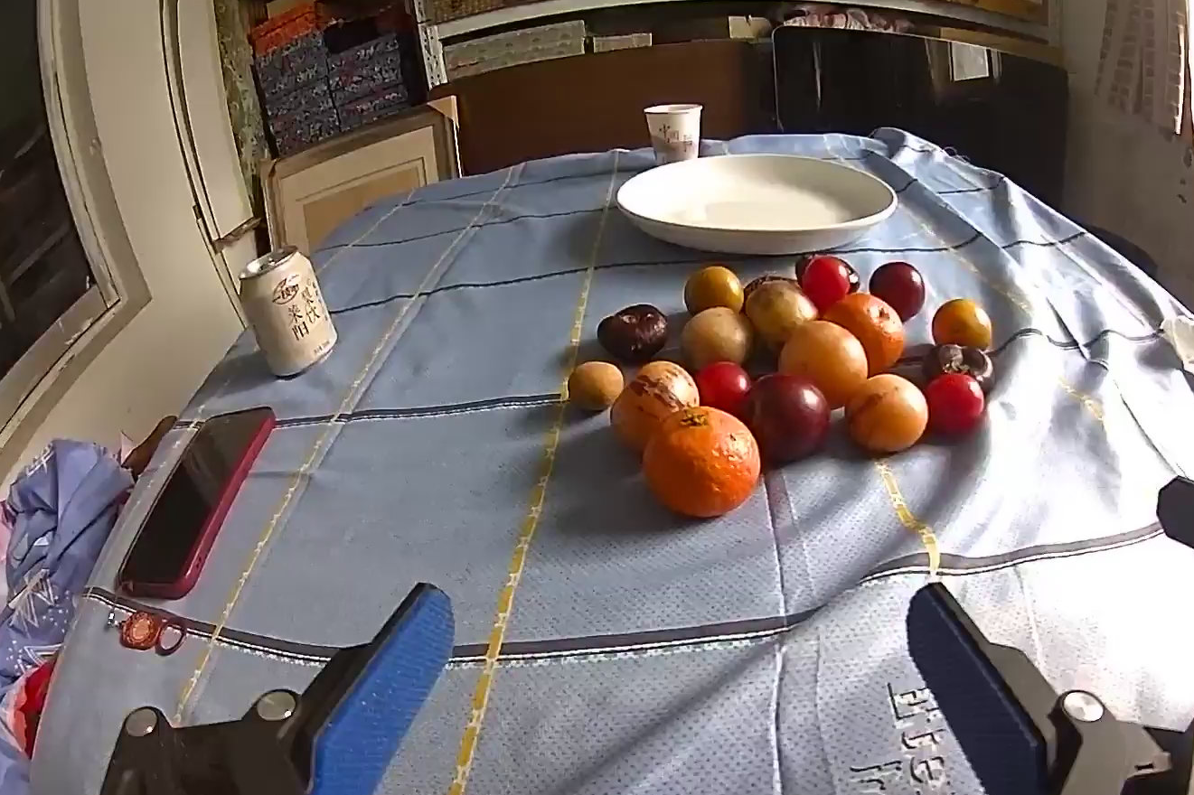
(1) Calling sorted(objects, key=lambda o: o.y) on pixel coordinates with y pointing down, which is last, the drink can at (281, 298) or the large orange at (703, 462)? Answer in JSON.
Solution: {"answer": "the large orange"}
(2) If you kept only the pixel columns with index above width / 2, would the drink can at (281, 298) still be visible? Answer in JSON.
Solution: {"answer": "no"}
